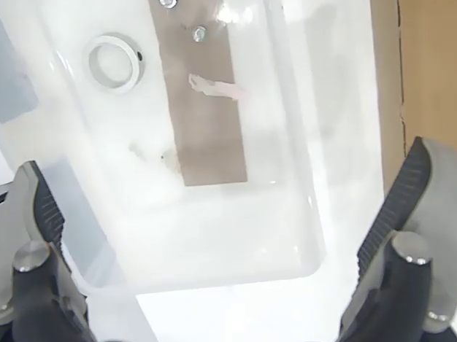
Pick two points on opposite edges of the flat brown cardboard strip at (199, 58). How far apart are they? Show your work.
True span ~ 5.9 cm
Edge pixels: (161, 66), (230, 52)
Apparent span = sqrt((230 - 161)**2 + (66 - 52)**2) = 70 px
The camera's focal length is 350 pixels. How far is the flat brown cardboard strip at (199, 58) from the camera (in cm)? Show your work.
Depth = focal length * true span / apparent span = 350 * 5.9 / 70 = 29.5 cm
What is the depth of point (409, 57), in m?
0.269
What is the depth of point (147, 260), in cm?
38.6
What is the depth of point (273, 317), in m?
0.414
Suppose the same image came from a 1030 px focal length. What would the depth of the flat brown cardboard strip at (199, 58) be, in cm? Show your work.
Depth = focal length * true span / apparent span = 1030 * 5.9 / 70 = 86.8 cm
